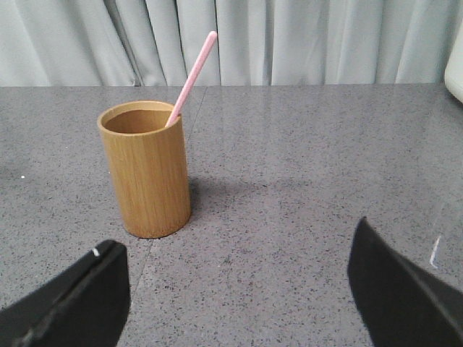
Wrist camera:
Aiming the end effector at the chopstick requires, in the camera image, a move up.
Right now, the bamboo holder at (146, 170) is 24.6 cm from the gripper tips.
The range from the camera to the chopstick is 33.5 cm.
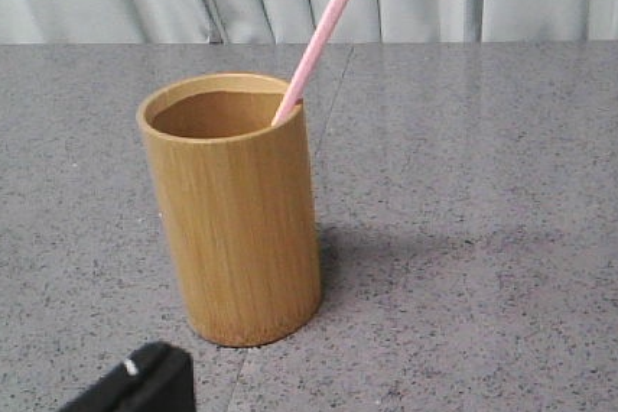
Aiming the end effector at the pink chopstick requires, in the camera image, a move up.
Right now, the yellow-brown bamboo holder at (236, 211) is 24.8 cm from the gripper tips.
The range from the camera to the pink chopstick is 33.9 cm.
